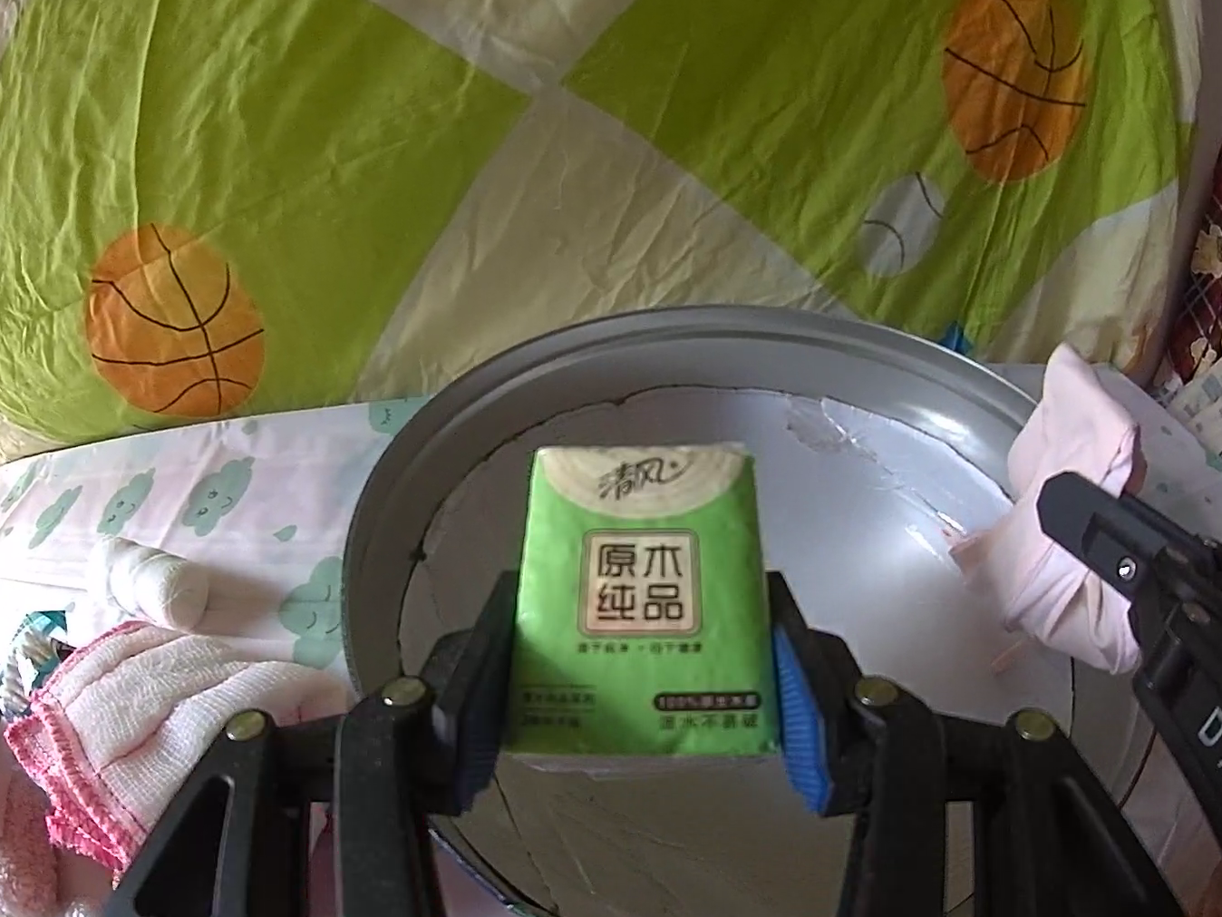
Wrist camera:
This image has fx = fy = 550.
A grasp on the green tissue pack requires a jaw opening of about 4.7cm.
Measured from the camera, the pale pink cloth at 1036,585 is 12.8cm away.
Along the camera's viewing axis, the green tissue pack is 9.5cm out.
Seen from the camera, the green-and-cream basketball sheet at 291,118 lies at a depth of 19.4cm.
